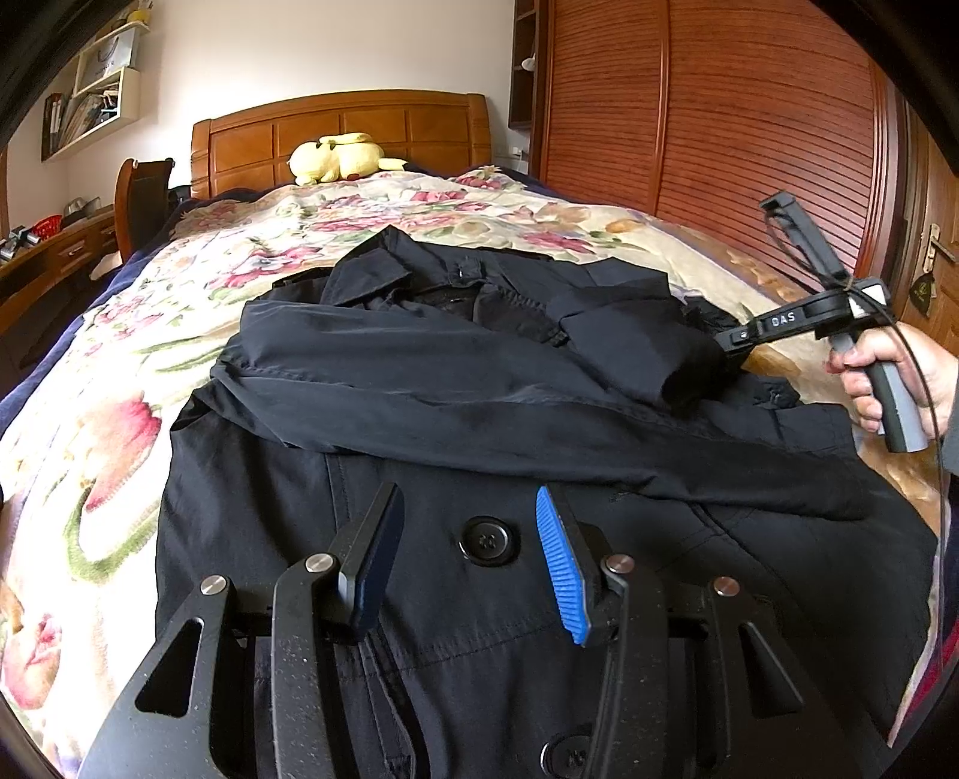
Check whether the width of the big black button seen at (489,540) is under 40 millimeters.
Yes
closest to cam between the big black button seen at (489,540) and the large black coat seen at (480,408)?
The big black button is nearer the lens.
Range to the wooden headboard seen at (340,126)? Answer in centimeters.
123.4 centimeters, roughly.
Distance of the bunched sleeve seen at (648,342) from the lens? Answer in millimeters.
Roughly 226 millimeters.
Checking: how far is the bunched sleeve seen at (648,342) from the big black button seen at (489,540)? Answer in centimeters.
They're about 16.5 centimeters apart.
